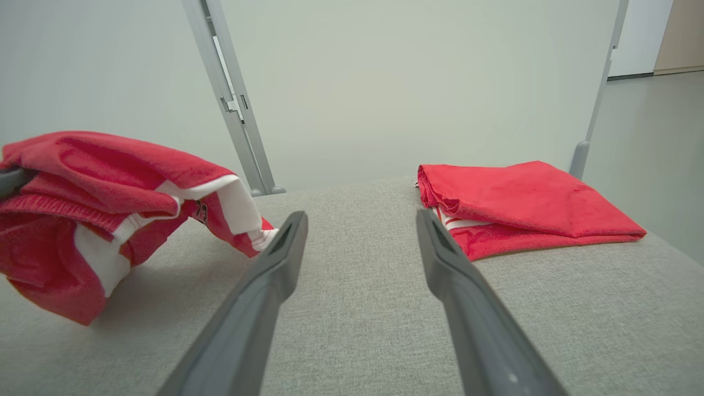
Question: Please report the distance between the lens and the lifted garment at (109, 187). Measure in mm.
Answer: 174 mm

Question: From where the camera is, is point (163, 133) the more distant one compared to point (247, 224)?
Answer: yep

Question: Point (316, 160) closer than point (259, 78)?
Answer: nope

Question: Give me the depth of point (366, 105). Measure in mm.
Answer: 716 mm

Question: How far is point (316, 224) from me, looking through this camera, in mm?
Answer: 364 mm

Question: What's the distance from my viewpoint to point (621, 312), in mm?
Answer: 207 mm

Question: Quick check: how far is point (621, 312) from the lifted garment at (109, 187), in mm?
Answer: 390 mm

